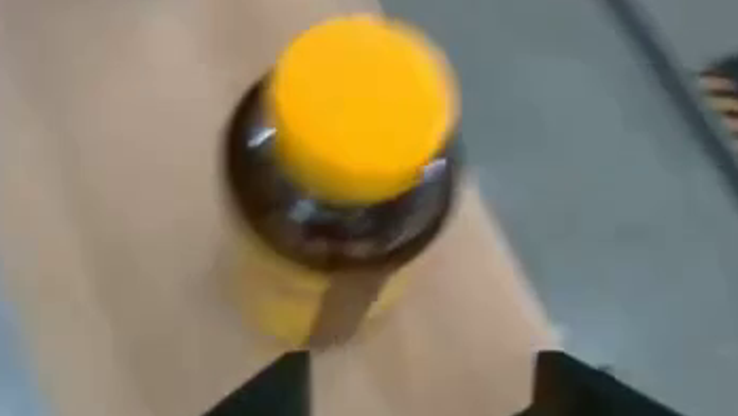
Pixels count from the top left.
(1) Quick check: how far is the spot at x=168, y=323 from the spot at x=26, y=175 (cm)? Round it.
Solution: The straight-line distance between the spot at x=168, y=323 and the spot at x=26, y=175 is 9 centimetres.
(2) Which is further off, the spot at x=395, y=52 or the spot at x=41, y=162?
Solution: Between the spot at x=395, y=52 and the spot at x=41, y=162, the greater distance from the camera belongs to the spot at x=41, y=162.
(3) How far is the spot at x=168, y=323 from where the picture was taken (cm)? Round it.
Solution: The camera sees the spot at x=168, y=323 at a depth of 28 centimetres.
(4) I want to know how far the spot at x=98, y=387 is from the camera. Give it in cm. Round it.
Solution: From the viewpoint of this photo, the spot at x=98, y=387 is 26 centimetres away.
